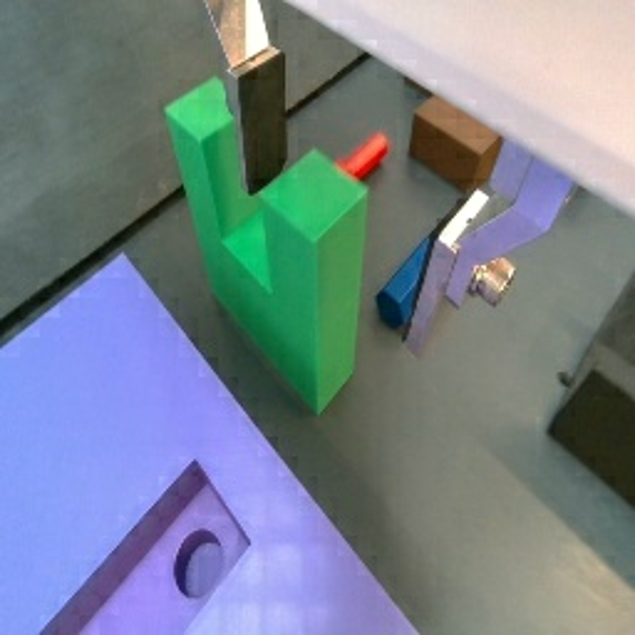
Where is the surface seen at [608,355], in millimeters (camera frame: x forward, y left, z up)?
(220, -171, -15)

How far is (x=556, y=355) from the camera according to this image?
0.752 feet

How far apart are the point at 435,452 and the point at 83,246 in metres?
0.250

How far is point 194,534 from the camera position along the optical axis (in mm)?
158

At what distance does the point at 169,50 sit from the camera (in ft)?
0.967

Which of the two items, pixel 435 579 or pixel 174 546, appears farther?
pixel 435 579

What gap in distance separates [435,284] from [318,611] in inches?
3.38

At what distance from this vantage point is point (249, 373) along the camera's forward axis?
9.07 inches

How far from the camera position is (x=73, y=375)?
0.169 metres

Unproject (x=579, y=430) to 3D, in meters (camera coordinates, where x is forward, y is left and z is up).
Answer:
(0.191, -0.134, -0.041)

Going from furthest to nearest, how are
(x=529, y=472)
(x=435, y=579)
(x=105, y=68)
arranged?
(x=105, y=68) → (x=529, y=472) → (x=435, y=579)

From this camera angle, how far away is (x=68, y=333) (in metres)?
0.179

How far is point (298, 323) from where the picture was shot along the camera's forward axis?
0.179m

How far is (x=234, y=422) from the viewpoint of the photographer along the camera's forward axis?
0.156 meters

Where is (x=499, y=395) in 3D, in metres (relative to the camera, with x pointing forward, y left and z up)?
(0.218, -0.107, -0.032)

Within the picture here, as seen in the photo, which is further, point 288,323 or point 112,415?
point 288,323

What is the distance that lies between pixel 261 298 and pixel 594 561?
0.182m

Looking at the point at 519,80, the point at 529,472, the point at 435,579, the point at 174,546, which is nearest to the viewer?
the point at 519,80

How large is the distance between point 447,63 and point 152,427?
0.141m

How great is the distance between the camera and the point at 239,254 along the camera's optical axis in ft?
0.656

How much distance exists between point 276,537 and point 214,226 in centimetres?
12.2

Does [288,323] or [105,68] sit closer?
[288,323]

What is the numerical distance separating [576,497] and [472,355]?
0.240ft
